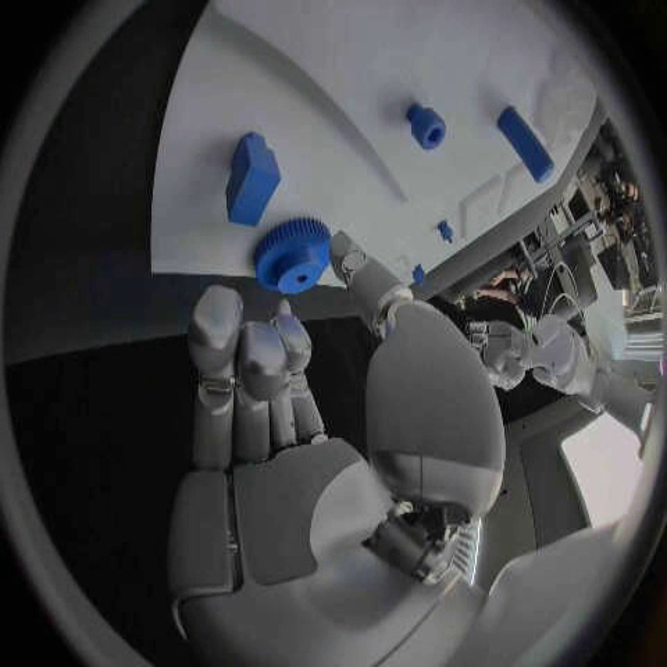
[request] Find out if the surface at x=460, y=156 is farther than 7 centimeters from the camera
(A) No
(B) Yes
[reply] B
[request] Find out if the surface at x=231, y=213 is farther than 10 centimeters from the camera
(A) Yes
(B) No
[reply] B
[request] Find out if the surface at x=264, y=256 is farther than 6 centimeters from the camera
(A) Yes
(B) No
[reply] A
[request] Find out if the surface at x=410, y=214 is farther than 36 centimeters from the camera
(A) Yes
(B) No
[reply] B
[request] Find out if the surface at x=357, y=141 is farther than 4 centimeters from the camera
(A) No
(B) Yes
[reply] B
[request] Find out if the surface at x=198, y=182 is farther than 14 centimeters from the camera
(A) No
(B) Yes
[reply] A
